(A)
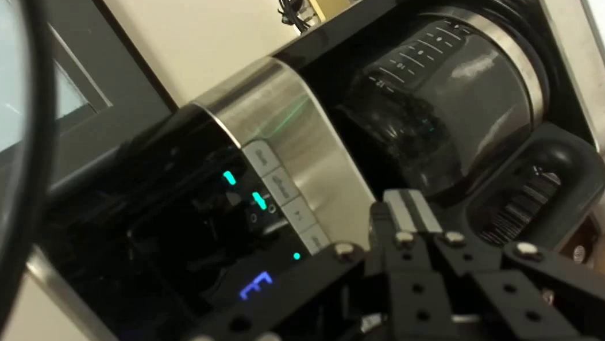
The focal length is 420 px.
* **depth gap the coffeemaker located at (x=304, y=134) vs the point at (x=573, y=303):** 9 cm
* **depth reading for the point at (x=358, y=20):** 28 cm
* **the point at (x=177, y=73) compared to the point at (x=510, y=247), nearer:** The point at (x=510, y=247)
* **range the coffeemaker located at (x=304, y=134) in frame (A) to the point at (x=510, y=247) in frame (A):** 11 cm
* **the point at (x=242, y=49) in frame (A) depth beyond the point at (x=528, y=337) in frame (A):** 49 cm
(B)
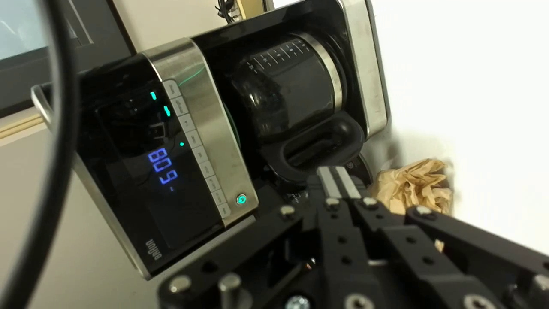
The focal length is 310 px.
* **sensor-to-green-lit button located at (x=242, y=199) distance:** 32 cm
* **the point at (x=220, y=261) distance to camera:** 9 cm
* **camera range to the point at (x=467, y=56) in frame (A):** 27 cm
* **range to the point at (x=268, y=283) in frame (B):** 11 cm
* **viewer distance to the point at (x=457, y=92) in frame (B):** 33 cm
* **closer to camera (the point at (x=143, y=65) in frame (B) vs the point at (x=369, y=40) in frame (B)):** The point at (x=143, y=65) in frame (B)
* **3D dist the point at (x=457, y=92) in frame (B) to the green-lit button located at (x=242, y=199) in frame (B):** 25 cm
